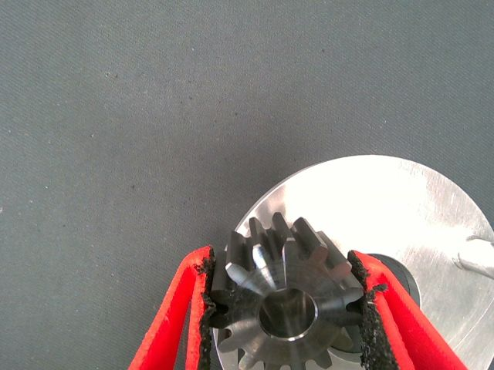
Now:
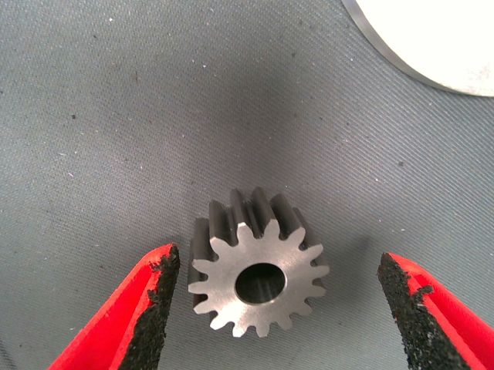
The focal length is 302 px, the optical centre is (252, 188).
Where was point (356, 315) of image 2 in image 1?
out of view
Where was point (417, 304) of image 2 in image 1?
on the gripper
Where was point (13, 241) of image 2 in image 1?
out of view
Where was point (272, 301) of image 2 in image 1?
moved
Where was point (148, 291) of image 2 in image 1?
on the gripper
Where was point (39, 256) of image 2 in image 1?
out of view
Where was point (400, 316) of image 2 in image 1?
on the gripper
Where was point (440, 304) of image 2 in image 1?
on the gripper
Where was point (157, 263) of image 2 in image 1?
on the gripper
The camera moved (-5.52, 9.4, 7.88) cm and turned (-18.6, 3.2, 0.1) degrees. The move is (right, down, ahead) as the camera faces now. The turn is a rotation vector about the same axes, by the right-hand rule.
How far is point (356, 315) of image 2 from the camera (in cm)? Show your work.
Same point in image 1: out of view, so can't triangulate
Estimated depth ≈ 14.0 cm
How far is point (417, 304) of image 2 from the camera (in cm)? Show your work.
Same point in image 1: it moves with the camera, so can't triangulate
Estimated depth ≈ 7.5 cm
